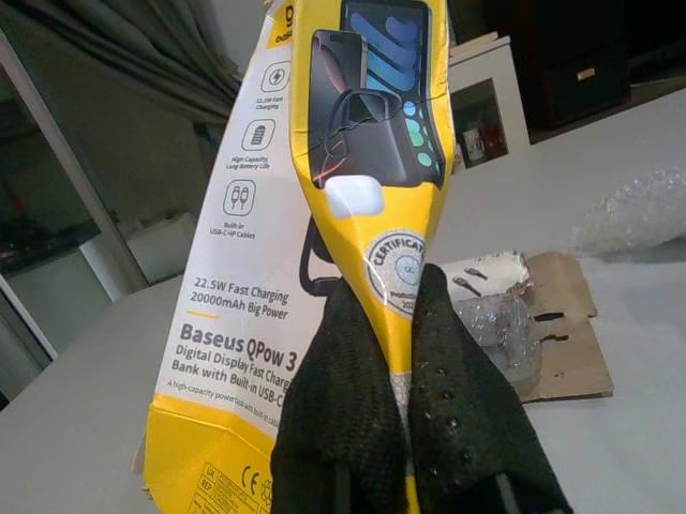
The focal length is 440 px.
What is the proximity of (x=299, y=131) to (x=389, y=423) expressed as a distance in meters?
0.07

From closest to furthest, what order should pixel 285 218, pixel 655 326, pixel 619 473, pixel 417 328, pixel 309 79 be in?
1. pixel 417 328
2. pixel 309 79
3. pixel 285 218
4. pixel 619 473
5. pixel 655 326

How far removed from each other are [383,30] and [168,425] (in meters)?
0.14

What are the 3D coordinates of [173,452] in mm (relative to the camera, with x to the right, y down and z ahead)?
(-58, 65, 145)

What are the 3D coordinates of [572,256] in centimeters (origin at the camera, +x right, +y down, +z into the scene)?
(19.3, 0.0, 37.2)

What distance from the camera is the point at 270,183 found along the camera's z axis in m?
0.14

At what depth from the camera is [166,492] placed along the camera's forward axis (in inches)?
5.75

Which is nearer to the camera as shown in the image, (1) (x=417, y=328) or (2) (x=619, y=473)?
(1) (x=417, y=328)

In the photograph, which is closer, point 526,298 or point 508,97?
point 526,298

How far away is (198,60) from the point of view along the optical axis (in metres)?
1.26

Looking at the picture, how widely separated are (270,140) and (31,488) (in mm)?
379

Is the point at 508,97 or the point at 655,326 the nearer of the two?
the point at 655,326

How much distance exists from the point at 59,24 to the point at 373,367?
1.53 metres

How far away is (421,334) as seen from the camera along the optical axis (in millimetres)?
70

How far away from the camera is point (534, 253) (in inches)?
16.20

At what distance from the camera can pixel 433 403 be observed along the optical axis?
6.0cm

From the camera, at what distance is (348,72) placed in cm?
9.7

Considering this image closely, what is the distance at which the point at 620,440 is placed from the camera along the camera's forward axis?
8.34 inches

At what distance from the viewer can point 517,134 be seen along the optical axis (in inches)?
46.19

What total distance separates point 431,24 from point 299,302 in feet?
0.26

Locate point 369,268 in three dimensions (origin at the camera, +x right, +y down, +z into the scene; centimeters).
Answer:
(0.4, 0.2, 7.5)

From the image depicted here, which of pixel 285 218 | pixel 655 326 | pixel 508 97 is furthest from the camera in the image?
pixel 508 97
